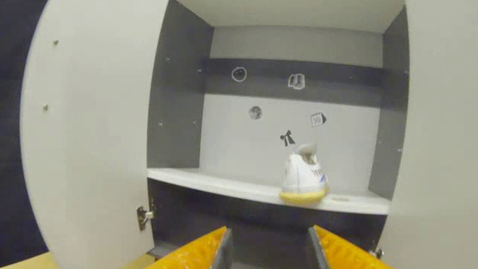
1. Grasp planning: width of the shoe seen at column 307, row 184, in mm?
Best guess: 62 millimeters.
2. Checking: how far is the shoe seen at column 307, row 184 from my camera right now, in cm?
I'd say 37.6 centimeters.
